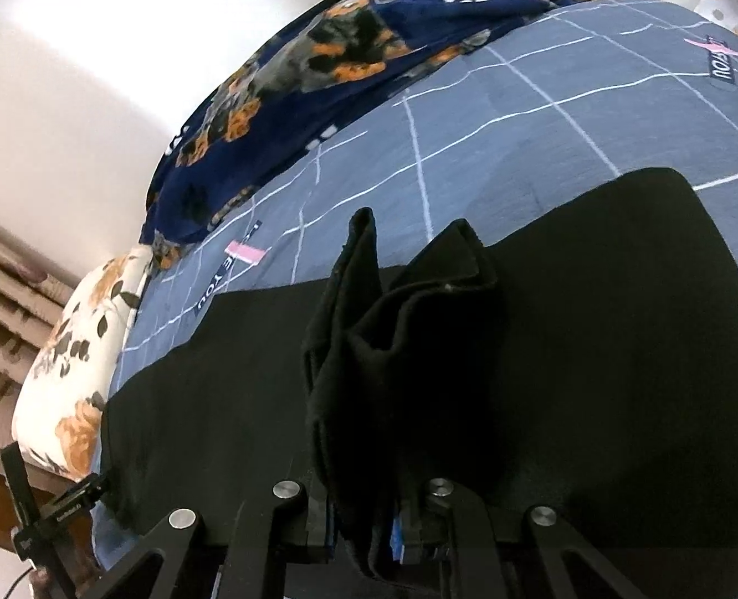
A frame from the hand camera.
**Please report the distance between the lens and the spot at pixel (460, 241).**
5.6 inches.

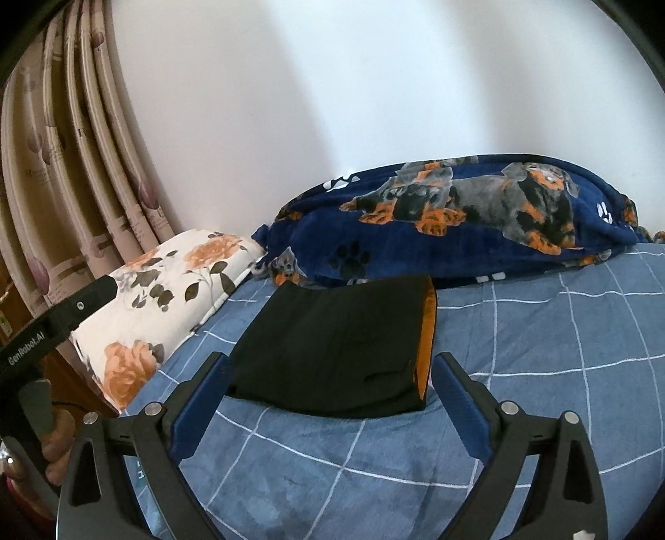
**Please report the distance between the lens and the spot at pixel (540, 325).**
9.3 inches.

